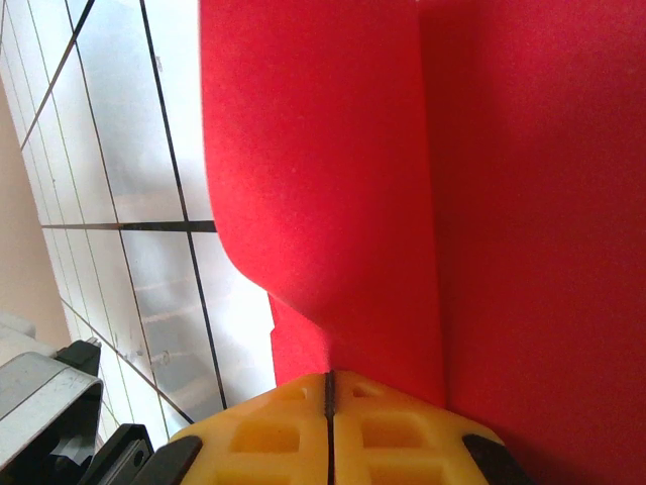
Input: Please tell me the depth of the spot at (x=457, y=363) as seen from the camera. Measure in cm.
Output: 7.2 centimeters
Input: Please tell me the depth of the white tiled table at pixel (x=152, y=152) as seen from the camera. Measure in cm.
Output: 15.6 centimeters
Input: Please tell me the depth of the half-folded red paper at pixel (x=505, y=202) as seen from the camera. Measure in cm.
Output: 5.6 centimeters
